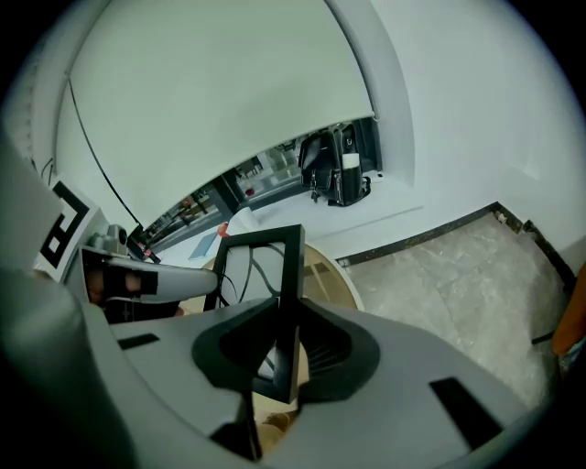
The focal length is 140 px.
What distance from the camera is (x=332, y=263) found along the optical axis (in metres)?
0.284

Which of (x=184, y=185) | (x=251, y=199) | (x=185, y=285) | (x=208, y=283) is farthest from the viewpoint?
(x=251, y=199)

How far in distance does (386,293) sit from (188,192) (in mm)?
1153

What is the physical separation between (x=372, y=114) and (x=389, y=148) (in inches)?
6.44

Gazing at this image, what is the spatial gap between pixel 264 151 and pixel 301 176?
199mm

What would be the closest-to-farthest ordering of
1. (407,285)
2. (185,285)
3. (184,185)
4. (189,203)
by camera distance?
(185,285) < (407,285) < (184,185) < (189,203)

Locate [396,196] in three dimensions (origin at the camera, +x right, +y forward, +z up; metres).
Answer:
(0.418, 0.474, 0.146)

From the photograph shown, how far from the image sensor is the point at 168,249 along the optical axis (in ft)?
3.348

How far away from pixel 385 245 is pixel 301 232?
699 mm

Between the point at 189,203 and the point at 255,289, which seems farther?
the point at 189,203

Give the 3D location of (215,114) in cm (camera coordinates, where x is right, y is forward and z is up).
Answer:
(-32.1, 42.9, 49.2)

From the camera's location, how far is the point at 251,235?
0.142 meters

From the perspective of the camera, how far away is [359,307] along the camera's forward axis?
201 millimetres

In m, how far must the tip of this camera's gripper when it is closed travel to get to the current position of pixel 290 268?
0.026

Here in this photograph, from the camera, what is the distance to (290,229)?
13.4cm

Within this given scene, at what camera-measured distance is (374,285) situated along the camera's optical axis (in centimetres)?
61.7

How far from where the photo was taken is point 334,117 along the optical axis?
450mm

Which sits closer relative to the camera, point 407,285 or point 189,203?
point 407,285

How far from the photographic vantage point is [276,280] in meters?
0.124

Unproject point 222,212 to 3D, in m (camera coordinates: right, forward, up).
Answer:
(-0.425, 0.790, 0.120)

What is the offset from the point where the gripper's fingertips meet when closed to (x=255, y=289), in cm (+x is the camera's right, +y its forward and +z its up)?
(-2.9, 1.9, -0.2)

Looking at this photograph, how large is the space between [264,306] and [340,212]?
506 mm

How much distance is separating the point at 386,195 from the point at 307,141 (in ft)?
1.404

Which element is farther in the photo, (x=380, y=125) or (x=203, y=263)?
(x=203, y=263)

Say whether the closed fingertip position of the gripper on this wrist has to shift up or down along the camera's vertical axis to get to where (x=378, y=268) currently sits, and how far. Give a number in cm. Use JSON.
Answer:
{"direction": "down", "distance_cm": 14.3}

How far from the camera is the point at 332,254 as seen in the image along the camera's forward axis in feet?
2.197

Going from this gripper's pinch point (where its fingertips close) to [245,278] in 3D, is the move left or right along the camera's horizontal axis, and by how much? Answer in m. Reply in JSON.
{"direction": "left", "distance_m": 0.040}
